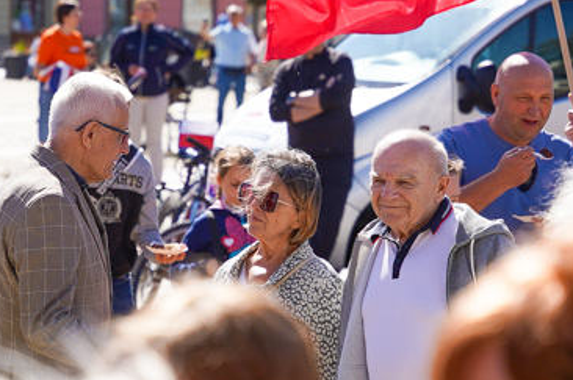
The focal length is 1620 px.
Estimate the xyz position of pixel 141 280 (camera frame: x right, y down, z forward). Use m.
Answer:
(-0.93, 0.59, 10.47)

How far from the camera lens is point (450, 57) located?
37.5ft

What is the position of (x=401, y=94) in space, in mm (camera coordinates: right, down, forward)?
(796, -660, 11228)

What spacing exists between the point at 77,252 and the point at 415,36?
697cm

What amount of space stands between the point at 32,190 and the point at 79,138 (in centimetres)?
33

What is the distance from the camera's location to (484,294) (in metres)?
2.06

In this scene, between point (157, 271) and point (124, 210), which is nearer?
point (124, 210)

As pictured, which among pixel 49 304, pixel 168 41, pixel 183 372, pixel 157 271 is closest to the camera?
pixel 183 372

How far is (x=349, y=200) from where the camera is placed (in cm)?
1074

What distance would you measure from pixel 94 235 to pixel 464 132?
2030 mm

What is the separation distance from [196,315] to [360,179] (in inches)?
328

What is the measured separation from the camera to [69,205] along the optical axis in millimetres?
5374

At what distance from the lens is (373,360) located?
5.16 meters

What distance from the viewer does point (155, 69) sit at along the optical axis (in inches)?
671

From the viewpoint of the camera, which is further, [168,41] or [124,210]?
[168,41]

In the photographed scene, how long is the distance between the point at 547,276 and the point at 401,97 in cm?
924

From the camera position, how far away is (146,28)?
1725 cm

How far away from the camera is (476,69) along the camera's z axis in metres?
11.0

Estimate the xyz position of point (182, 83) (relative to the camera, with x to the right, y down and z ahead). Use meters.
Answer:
(-1.12, -1.14, 17.48)

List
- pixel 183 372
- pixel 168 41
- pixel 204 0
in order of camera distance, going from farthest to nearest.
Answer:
pixel 204 0 → pixel 168 41 → pixel 183 372

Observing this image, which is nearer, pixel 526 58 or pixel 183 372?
pixel 183 372

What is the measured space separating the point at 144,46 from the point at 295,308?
11.7m

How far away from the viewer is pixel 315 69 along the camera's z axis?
10343 mm
